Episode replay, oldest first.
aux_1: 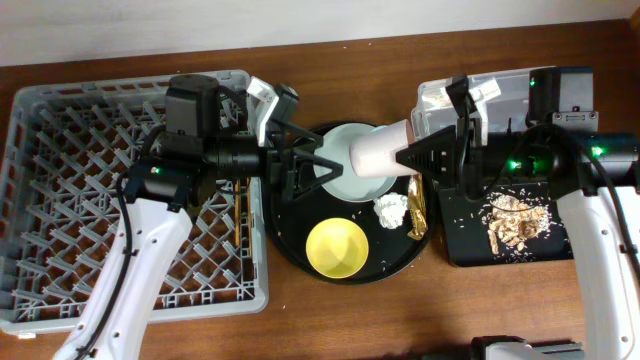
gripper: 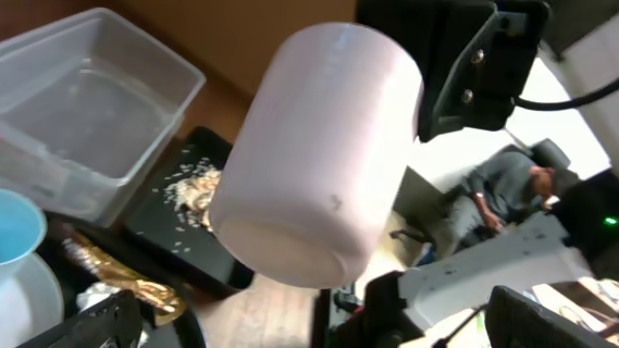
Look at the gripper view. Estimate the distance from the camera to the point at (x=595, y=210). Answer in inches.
13.1
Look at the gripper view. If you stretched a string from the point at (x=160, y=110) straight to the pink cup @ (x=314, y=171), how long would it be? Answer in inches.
24.0
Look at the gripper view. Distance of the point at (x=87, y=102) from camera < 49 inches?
Yes
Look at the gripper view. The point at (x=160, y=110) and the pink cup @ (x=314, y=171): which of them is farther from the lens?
point at (x=160, y=110)
